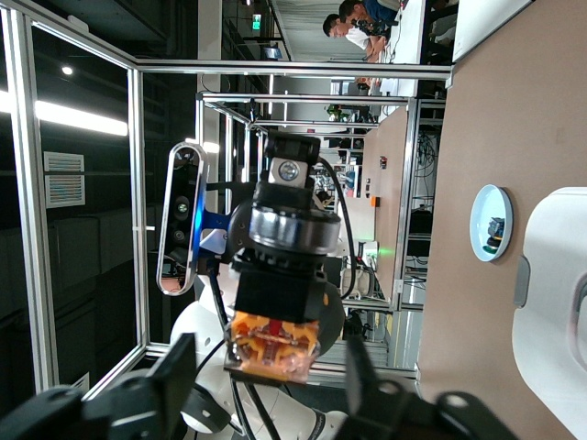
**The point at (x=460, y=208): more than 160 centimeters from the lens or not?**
no

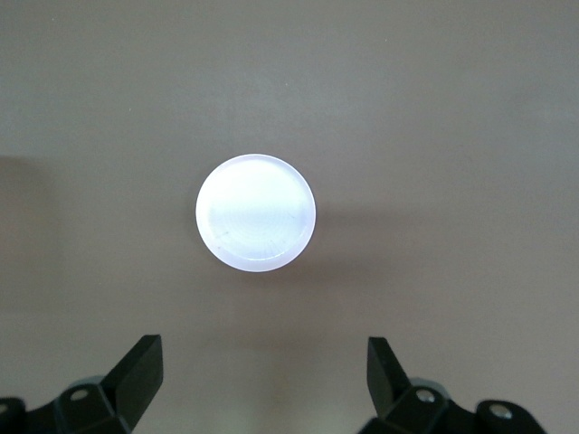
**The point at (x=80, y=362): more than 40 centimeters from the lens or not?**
yes

